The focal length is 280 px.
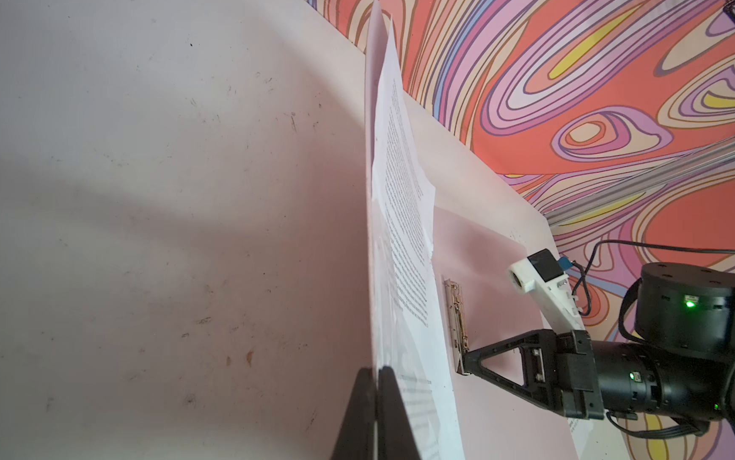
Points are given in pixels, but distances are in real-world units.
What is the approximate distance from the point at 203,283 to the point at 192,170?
7.5cm

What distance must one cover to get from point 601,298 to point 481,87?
60.5cm

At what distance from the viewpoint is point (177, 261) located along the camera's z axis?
6.78 inches

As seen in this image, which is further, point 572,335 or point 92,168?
point 572,335

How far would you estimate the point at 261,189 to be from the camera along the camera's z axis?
22.8 centimetres

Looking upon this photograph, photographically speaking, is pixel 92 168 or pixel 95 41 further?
pixel 95 41

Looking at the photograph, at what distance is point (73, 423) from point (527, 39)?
63.7 centimetres

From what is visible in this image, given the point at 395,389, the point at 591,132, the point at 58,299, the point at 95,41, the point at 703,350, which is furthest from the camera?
the point at 591,132

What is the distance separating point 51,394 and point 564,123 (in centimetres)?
78.4

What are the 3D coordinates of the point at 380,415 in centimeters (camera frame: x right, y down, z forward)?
(0.3, 4.4, 7.3)

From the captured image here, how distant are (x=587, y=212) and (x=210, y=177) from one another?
0.964m

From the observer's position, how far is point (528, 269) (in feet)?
1.067

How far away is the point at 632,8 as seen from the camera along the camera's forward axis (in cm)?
42.9

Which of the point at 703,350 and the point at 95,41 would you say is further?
the point at 703,350

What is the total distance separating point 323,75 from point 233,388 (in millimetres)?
316

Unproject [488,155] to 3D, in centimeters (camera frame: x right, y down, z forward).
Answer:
(28.8, -16.6, 66.9)

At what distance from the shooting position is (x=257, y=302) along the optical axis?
0.639ft

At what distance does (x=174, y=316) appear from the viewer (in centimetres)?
16.2

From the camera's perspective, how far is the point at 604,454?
1.622 feet

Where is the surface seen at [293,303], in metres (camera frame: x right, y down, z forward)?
(-0.055, 0.051, 0.212)

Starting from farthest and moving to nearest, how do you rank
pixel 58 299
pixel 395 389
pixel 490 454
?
pixel 490 454 → pixel 58 299 → pixel 395 389

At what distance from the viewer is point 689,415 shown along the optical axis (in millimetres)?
259

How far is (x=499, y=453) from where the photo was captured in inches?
11.97
